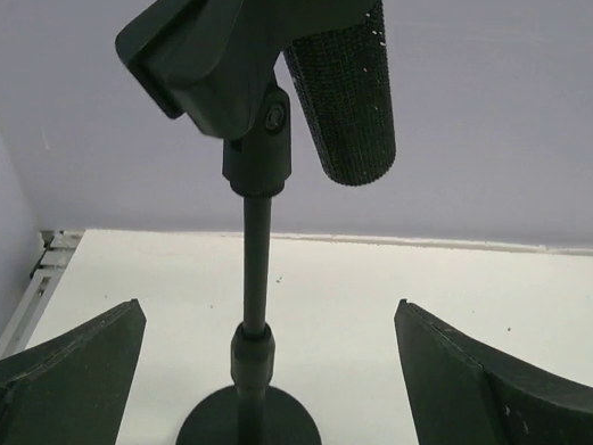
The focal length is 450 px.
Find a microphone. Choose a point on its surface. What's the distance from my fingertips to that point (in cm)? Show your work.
Where the fingertips would meet: pixel (268, 315), depth ≈ 14.9 cm
Microphone: pixel (338, 66), depth ≈ 16.7 cm
Forward = object depth − fingertip depth = 16.7 − 14.9 = 1.8 cm
Right of the fingertips ≈ 2.6 cm
Down from the fingertips ≈ -9.1 cm
Total distance = √(forward² + right² + down²) = √(1.8² + 2.6² + (-9.1)²) = 9.6 cm
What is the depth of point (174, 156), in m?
0.47
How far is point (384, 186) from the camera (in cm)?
50.1
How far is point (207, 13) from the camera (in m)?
0.12
